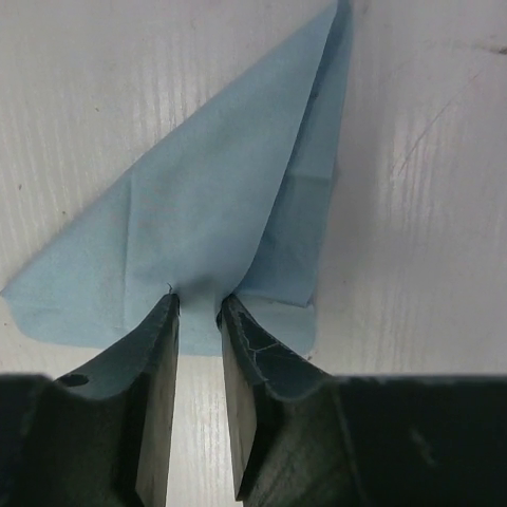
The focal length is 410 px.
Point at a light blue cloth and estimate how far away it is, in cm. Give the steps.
Pixel: (218, 213)
Opposite edges: (163, 140), (314, 323)
Apparent size = √((314 − 163)² + (323 − 140)²) = 237 px
Physical size ≈ 8.1 cm
Distance from the camera = focal length × physical size ÷ apparent size = 410 × 8.1 ÷ 237 = 14.0 cm
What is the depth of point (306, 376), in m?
0.076
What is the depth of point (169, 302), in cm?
13.1
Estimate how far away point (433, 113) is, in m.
0.111
